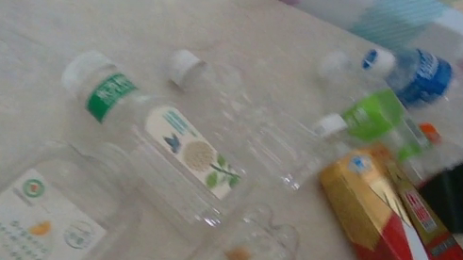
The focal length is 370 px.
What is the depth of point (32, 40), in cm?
32.3
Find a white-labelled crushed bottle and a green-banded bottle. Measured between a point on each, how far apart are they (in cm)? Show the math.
White-labelled crushed bottle: at (16, 242), depth ≈ 19.9 cm
Green-banded bottle: at (157, 138), depth ≈ 25.3 cm
Difference in the image plane ≈ 9.4 cm
Depth difference = 25.3 - 19.9 = 5.4 cm
Straight-line distance = √(difference in the image plane² + depth difference²) = √(9.4² + 5.4²) = 10.8 cm
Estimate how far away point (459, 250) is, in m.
0.294
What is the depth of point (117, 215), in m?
0.225
